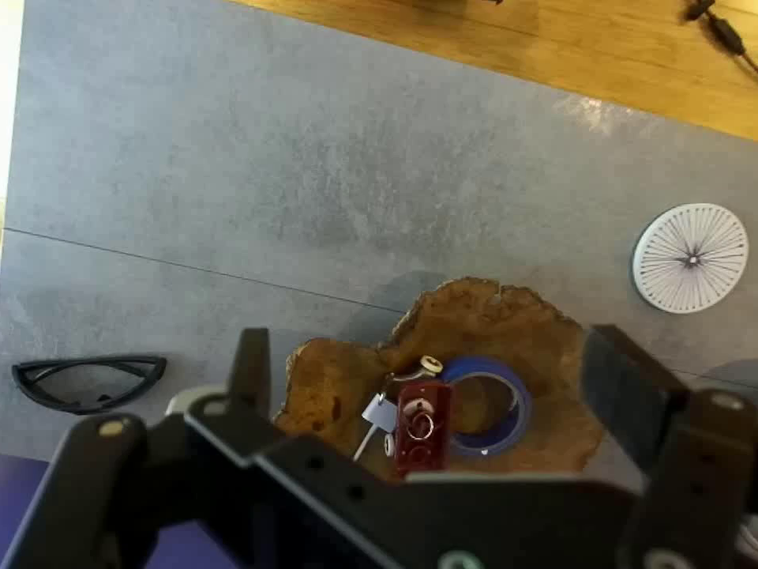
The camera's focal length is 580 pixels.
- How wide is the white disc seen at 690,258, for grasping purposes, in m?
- 0.107 m
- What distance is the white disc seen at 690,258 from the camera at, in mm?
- 529 mm
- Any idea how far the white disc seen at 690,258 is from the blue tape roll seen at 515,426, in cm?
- 22.1 cm
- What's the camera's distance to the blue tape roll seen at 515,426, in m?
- 0.527 m
